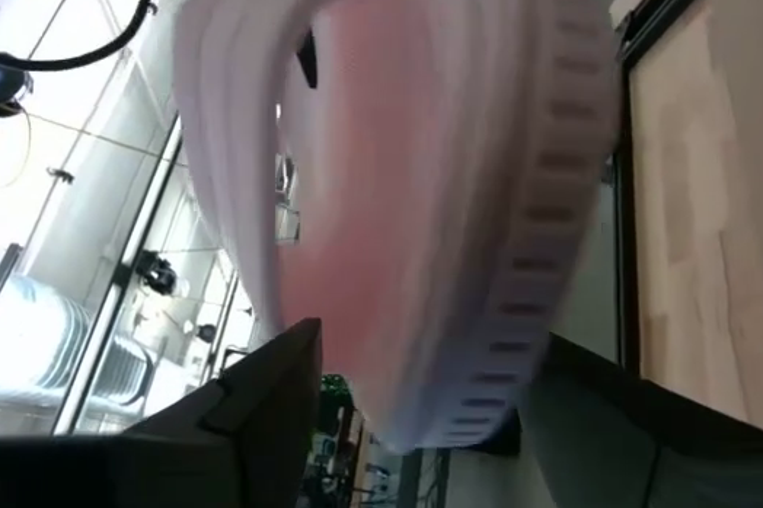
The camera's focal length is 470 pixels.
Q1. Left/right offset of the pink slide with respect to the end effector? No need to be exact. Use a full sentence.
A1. Measured sideways from the fingers, the position of the pink slide is 1 centimetre right.

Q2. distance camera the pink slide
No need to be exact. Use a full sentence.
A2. The pink slide is at a depth of 7 centimetres.

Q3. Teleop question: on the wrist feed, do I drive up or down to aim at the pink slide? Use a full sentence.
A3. In image space, the end effector points at the pink slide after moving up.

